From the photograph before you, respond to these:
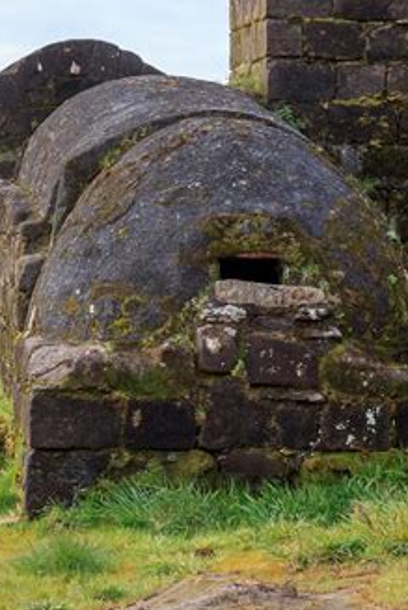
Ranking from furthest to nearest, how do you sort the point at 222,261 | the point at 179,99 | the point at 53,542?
1. the point at 179,99
2. the point at 222,261
3. the point at 53,542

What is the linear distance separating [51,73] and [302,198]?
25.0 feet

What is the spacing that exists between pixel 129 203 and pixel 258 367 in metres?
1.22

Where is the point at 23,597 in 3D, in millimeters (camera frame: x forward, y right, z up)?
(7172, -706, -1147)

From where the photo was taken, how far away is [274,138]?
392 inches

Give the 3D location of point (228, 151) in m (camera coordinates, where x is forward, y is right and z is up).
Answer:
(9.67, 0.13, 0.81)

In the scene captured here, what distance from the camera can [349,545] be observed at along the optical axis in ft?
24.6

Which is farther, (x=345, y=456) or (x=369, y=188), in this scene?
(x=369, y=188)

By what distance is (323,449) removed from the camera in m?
9.00

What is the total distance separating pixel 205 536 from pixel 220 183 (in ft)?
7.12

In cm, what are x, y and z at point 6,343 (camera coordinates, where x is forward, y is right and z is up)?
(1179, -126, -25)

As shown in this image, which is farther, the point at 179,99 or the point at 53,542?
the point at 179,99

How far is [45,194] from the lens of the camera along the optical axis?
463 inches

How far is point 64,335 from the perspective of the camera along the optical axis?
9279 millimetres

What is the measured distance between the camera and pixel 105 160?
1058 cm

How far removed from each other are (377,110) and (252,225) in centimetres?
371

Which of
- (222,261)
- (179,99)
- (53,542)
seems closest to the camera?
(53,542)

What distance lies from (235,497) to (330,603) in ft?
6.77

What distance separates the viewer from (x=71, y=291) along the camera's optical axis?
9414 millimetres

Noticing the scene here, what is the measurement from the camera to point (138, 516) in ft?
27.6

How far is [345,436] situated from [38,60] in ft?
27.8

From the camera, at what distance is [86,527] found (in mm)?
8507
